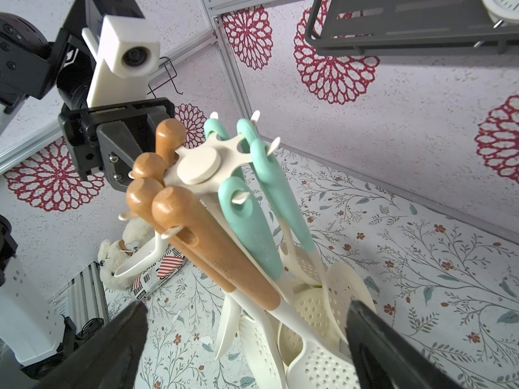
[request] Tell me if the tool tip is pointed at the wooden handle @ 170,130 with no more than 0.04 m of miss.
1: Yes
2: No
[reply] 2
[request] How far should you strafe to line up with the brown handle @ 150,166?
1: right by 0.06 m
2: left by 0.06 m
[reply] 2
[request] Tell me the up/down offset of the brown handle @ 150,166 relative to the end effector's line of sight in the wrist image.
1: down by 0.04 m
2: up by 0.04 m
[reply] 2
